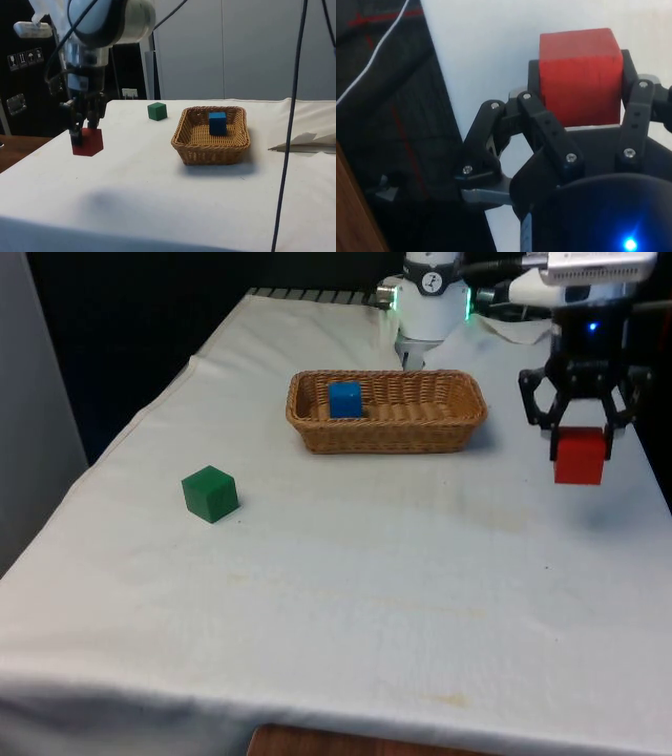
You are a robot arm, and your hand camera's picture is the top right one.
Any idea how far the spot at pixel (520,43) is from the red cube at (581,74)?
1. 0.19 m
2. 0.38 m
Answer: 1
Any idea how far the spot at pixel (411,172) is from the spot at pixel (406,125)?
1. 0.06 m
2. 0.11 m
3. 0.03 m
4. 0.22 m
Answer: 4
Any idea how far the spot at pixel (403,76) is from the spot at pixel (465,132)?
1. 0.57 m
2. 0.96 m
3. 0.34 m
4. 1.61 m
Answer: 2
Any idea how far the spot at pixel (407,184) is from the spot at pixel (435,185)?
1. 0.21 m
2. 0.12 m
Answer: 2
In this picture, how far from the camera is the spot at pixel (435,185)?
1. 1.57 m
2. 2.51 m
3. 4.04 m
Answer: 1
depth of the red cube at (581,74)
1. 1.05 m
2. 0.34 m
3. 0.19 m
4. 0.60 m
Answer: 3
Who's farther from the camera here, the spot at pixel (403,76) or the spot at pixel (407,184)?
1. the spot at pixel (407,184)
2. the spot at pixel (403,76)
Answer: 1
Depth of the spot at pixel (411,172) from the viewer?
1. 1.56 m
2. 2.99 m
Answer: 1
